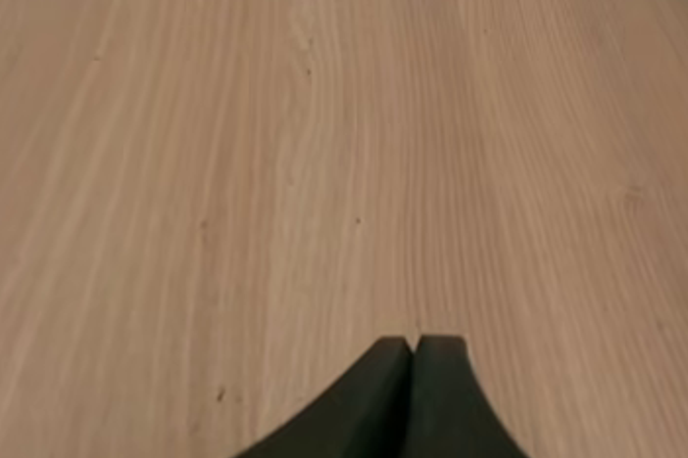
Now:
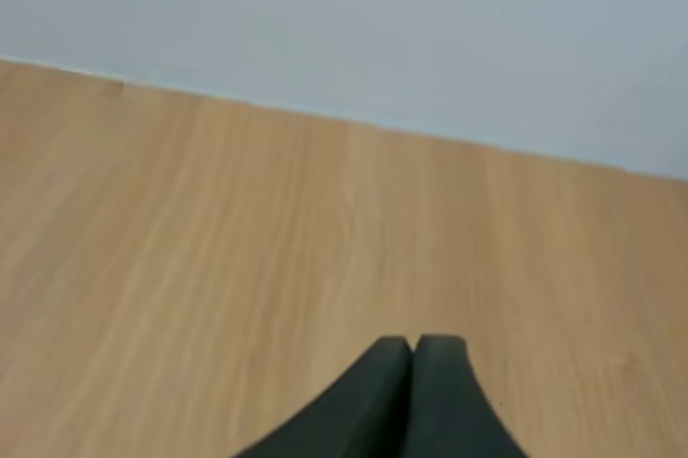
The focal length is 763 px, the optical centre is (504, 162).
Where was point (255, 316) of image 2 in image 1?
[204, 181]
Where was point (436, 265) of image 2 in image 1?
[407, 106]
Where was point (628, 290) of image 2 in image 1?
[625, 115]
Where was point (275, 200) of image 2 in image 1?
[216, 51]
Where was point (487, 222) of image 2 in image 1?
[461, 54]
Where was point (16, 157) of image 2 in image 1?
out of view
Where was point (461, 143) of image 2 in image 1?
out of view
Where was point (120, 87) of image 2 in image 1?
out of view
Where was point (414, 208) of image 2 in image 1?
[377, 46]
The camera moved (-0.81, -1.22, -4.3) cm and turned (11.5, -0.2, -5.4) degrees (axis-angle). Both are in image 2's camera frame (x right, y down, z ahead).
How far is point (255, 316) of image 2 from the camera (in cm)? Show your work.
In image 1: (204, 181)
Lens distortion: small
Without the rotation = (204, 181) rotated by (-11.5, 0.2, 5.4) degrees = (193, 308)
Disparity in x = 193 - 255 = -62 px
Pixels from centre = 193 - 504 = -311 px
Depth = (focal length × move right - pixels from centre × move ahead) / disparity = (763 × (-0.81) - (-311) × (-4.3)) / (-62) = (-618.03 - 1337.3) / (-62) = -1955.33 / (-62) = 31.5 cm
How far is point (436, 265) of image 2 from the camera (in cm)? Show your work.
In image 1: (407, 106)
Lens distortion: small
Without the rotation = (407, 106) rotated by (-11.5, 0.2, 5.4) degrees = (408, 251)
Disparity in x = 408 - 436 = -28 px
Pixels from centre = 408 - 504 = -96 px
Depth = (focal length × move right - pixels from centre × move ahead) / disparity = (763 × (-0.81) - (-96) × (-4.3)) / (-28) = (-618.03 - 412.8) / (-28) = -1030.83 / (-28) = 36.8 cm
